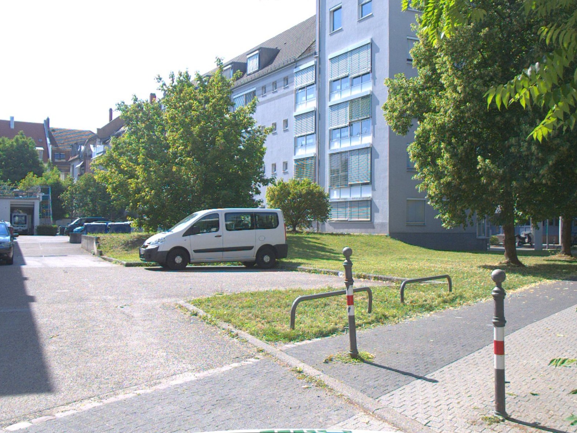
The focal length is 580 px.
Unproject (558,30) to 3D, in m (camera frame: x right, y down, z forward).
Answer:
(1.81, -1.19, 3.95)

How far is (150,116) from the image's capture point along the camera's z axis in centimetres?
2808

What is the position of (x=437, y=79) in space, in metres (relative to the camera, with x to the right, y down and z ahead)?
(5.08, -4.42, 19.89)

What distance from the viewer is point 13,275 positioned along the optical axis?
1555cm

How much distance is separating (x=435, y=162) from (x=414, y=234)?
1499 cm

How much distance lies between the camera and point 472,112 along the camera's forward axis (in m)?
17.4

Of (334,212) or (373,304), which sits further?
(334,212)

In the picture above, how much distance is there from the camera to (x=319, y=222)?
40248mm

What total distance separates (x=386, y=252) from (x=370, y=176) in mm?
9768

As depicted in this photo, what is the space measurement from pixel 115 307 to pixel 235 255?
9607mm

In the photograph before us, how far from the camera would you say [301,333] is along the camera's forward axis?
7073 mm

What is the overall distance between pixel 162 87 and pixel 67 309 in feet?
65.9

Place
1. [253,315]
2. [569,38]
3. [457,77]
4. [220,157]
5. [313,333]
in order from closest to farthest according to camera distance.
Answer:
[569,38], [313,333], [253,315], [457,77], [220,157]

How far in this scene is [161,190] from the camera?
2610cm

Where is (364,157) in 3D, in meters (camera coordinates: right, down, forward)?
(4.72, -3.47, 36.10)

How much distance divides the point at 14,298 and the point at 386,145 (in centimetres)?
2681

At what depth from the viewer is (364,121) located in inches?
1433

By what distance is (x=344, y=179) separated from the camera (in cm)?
3785

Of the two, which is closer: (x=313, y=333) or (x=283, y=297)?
(x=313, y=333)

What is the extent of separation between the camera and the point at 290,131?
43.6m

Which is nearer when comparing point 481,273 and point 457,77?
point 481,273

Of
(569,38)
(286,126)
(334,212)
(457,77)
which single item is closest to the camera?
(569,38)

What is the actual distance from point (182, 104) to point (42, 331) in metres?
25.0
